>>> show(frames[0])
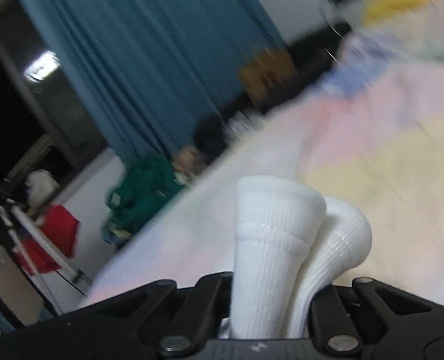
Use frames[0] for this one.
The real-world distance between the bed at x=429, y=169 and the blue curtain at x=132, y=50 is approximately 1.74 m.
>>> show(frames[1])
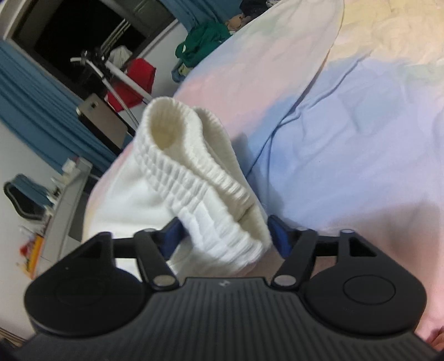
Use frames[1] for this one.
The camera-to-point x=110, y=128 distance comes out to 1.06 m.
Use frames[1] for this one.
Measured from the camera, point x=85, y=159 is 1.79 m away.
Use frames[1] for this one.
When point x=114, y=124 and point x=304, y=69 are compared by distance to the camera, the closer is point x=304, y=69.
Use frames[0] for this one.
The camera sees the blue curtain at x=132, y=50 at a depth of 1.59 m.
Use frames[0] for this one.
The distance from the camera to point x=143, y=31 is 1.62 m.
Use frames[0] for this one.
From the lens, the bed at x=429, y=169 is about 0.26 m away.
